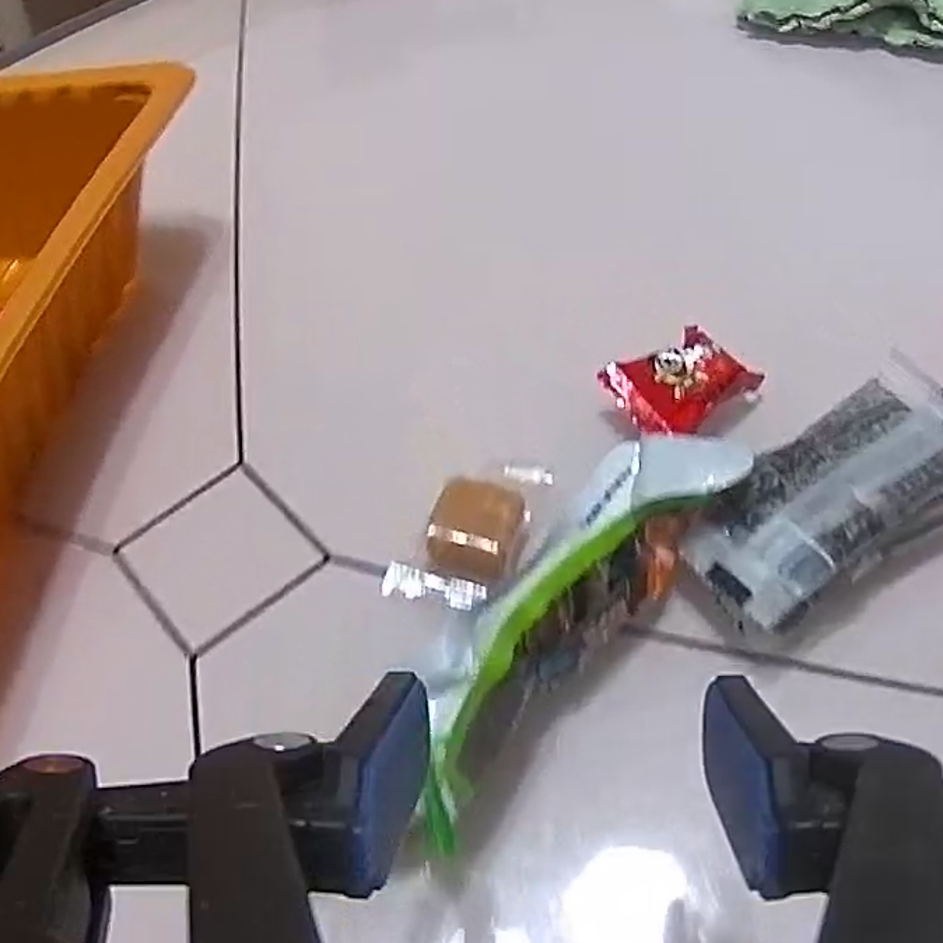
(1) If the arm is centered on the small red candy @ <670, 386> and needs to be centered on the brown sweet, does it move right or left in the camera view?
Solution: Left
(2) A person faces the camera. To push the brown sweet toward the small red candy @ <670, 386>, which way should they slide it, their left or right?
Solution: Left
